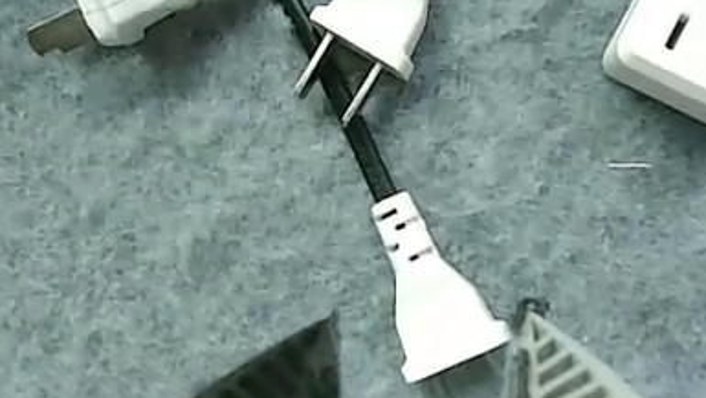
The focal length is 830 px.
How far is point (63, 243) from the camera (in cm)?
20.1
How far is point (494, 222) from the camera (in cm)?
18.0
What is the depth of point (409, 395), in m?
0.18
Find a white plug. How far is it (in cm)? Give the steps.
Location: (435, 305)
Edge pixels: (391, 197), (460, 363)
Span in pixels = sqrt((460 - 391)^2 + (363 - 197)^2) = 180 px
Physical span: about 3.8 cm
Depth = focal length * physical span / span in pixels = 830 * 3.8 / 180 = 17.5 cm
